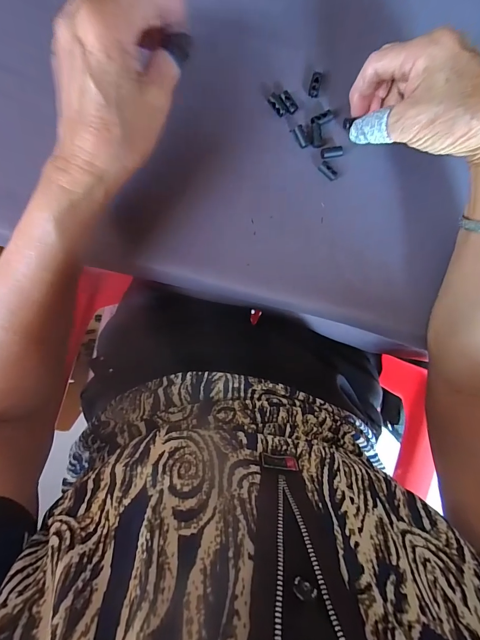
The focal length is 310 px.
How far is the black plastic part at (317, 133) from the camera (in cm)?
28.5
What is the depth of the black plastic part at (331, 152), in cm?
28.5
